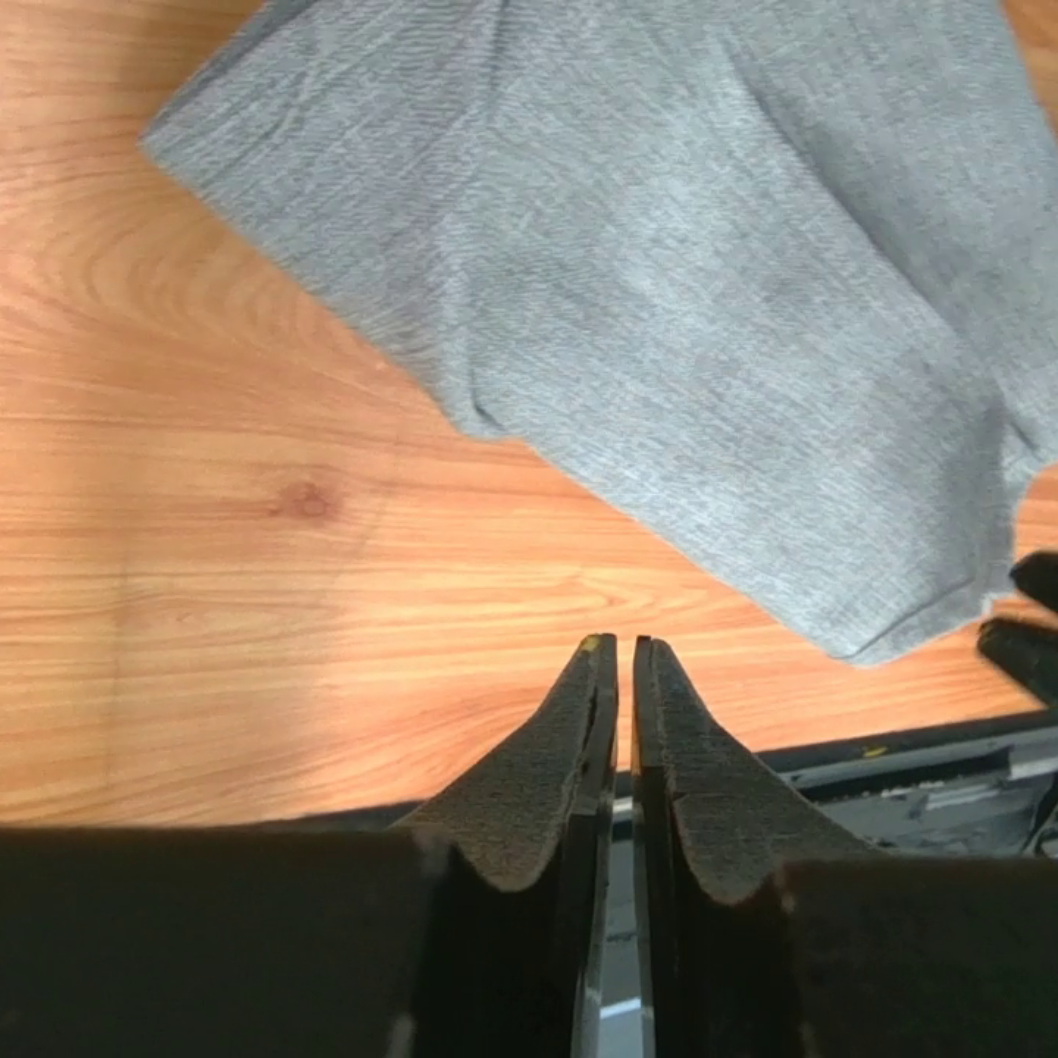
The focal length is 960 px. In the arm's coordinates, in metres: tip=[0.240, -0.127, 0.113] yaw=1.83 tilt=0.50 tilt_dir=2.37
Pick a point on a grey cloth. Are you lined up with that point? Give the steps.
Grey cloth: pixel (692, 222)
Going straight down, the gripper lands at: (456, 401)
Gap right in the image ≈ 0.060 m
Gap up in the image ≈ 0.033 m
Image right, in the arm's axes = (cos(yaw), sin(yaw)) = (cos(1.83), sin(1.83)) = (-0.256, 0.967)
Image up, in the arm's axes = (-sin(yaw), cos(yaw)) = (-0.967, -0.256)
Move = gap right * image right + gap up * image up = 0.060 * (-0.256, 0.967) + 0.033 * (-0.967, -0.256) = (-0.047, 0.050) m
Target = tip + move = (0.240, -0.127) + (-0.047, 0.050) = (0.193, -0.077) m
Distance to move = sqrt((-0.047)^2 + 0.050^2) = 0.069 m
Lined up (within 0.02 m)? 0.069 >= 0.02, so no
